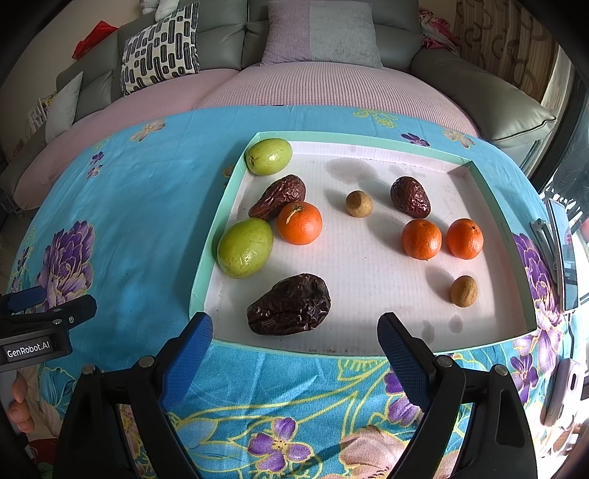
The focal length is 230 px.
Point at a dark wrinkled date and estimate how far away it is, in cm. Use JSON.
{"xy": [297, 303], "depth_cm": 13.3}
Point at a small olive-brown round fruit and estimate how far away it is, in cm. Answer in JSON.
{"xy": [465, 290], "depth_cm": 13.9}
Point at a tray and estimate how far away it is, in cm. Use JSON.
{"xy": [367, 272], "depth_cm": 17.4}
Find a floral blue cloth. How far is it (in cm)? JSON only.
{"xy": [119, 231], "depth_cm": 20.8}
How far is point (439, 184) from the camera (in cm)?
23.0
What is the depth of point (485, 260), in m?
0.17
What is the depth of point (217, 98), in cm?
41.9
